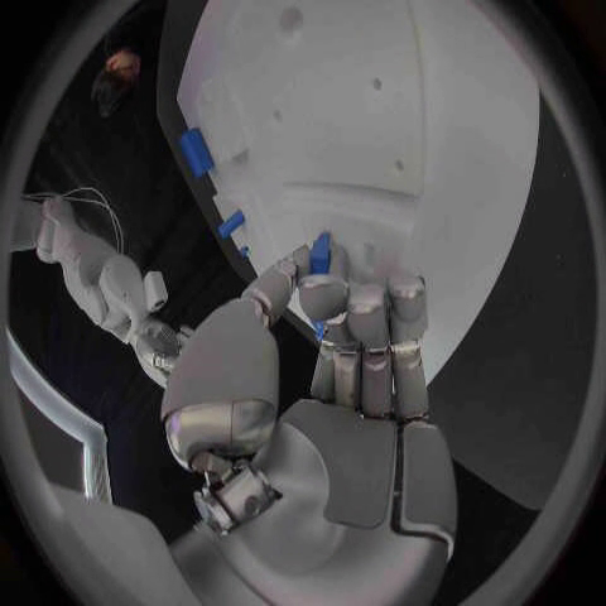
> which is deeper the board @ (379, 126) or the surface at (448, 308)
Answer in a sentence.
Of the board @ (379, 126) and the surface at (448, 308), the more remote from the camera is the surface at (448, 308).
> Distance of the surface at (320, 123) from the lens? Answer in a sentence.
The camera's distance to the surface at (320, 123) comes out to 8 cm.
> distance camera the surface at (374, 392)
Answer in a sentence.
From the lens, the surface at (374, 392) is about 8 cm away.
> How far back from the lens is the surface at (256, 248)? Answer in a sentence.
The estimated depth of the surface at (256, 248) from the camera is 24 cm.
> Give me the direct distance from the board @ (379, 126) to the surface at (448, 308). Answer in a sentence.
Taking depth into account, the board @ (379, 126) and the surface at (448, 308) are 10 cm apart.
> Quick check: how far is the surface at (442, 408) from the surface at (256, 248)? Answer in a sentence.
Going straight from the surface at (442, 408) to the surface at (256, 248) covers 30 cm.
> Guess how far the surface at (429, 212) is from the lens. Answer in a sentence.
The distance between the lens and the surface at (429, 212) is 7 cm.
